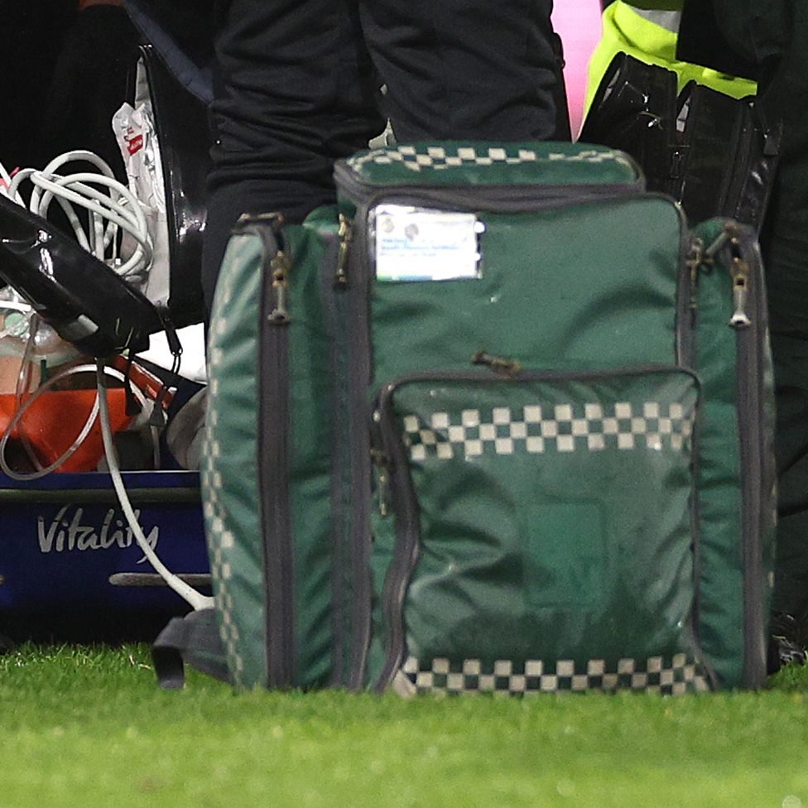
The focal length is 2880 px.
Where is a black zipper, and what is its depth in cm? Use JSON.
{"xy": [359, 443], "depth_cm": 226.1}
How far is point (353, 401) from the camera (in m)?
2.262
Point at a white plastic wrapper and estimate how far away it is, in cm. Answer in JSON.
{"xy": [145, 180], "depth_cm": 296.2}
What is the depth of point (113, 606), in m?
2.824
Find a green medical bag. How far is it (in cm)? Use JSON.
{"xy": [489, 435], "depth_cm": 219.3}
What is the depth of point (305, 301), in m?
2.266
